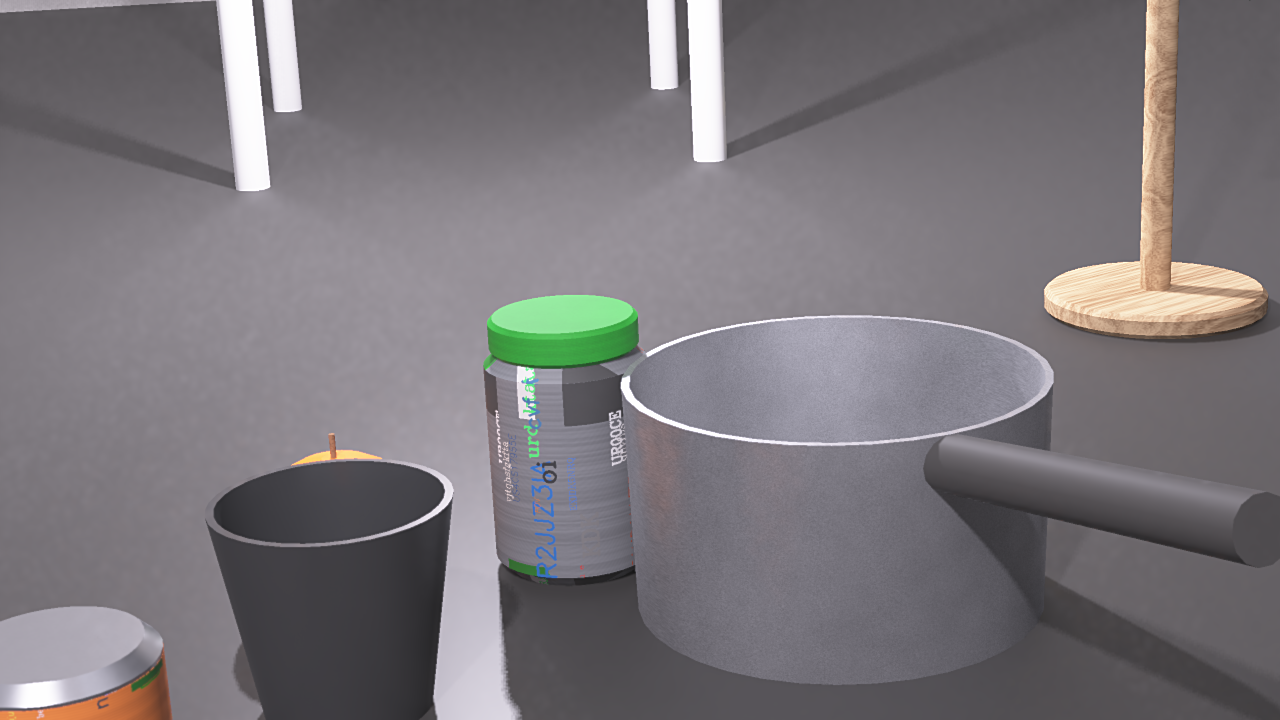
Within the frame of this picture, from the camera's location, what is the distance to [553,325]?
83.6 cm

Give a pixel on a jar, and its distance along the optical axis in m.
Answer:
(561,437), 0.833 m

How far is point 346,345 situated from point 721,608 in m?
0.51

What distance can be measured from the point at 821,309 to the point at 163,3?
1.99 metres

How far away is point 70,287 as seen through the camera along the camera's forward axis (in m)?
1.39

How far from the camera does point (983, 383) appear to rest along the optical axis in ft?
2.82

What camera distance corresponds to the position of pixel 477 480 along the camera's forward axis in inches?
38.86

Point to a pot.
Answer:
[874,514]

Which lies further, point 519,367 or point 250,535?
point 519,367

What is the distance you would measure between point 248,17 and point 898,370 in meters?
0.91

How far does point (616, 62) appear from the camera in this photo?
88.42 inches

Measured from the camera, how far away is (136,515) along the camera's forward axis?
96.2 centimetres

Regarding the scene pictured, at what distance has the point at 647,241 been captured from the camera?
1440mm

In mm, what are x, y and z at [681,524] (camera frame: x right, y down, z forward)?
(16, 62, 769)

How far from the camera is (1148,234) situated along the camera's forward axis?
1.20 metres

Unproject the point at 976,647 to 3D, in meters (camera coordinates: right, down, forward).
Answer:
(0.127, 0.108, 0.768)

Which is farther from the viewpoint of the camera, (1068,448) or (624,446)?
(1068,448)

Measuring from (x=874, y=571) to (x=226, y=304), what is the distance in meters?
0.69

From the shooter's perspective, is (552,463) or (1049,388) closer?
(1049,388)
